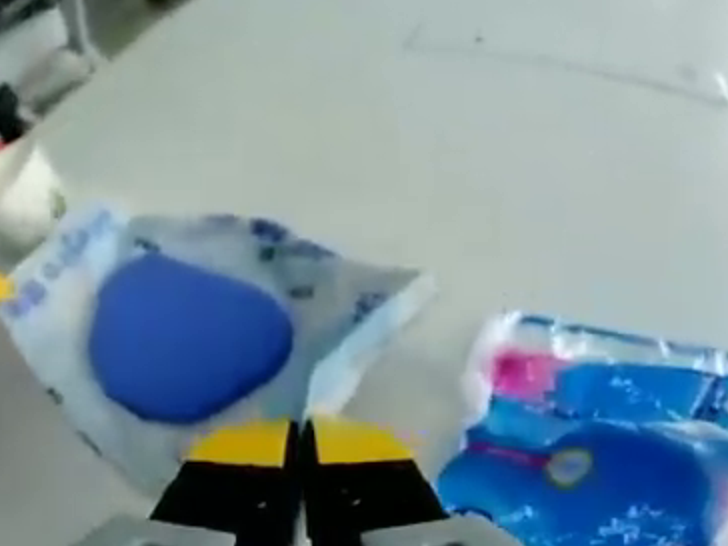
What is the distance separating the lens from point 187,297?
179 mm

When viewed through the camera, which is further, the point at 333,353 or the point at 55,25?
the point at 55,25

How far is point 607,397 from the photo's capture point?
0.142m

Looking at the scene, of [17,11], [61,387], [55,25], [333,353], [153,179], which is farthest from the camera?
[17,11]

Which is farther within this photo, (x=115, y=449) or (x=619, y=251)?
(x=619, y=251)

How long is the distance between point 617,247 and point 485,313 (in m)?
0.080

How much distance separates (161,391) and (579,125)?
0.276 m

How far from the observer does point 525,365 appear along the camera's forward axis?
0.533 ft

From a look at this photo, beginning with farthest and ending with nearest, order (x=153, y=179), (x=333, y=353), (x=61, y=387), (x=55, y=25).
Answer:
(x=55, y=25), (x=153, y=179), (x=61, y=387), (x=333, y=353)

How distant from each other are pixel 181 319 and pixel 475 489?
5.44 inches

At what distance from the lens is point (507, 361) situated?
16.6 cm

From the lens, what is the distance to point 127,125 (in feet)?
1.114

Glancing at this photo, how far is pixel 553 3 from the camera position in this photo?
34.6cm

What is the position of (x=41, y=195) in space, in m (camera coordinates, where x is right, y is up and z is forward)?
(-0.191, 0.043, 0.198)

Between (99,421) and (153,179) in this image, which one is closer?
(99,421)

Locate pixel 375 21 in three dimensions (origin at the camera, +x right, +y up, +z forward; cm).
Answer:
(2.0, 24.6, 36.8)

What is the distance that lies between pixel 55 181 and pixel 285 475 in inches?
9.46

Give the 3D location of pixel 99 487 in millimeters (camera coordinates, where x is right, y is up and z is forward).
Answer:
(-117, -106, 153)

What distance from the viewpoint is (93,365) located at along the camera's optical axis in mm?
170

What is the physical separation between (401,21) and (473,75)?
0.421 ft

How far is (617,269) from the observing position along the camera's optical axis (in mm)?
180

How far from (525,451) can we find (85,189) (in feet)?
1.159

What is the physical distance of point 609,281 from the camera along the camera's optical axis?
178mm
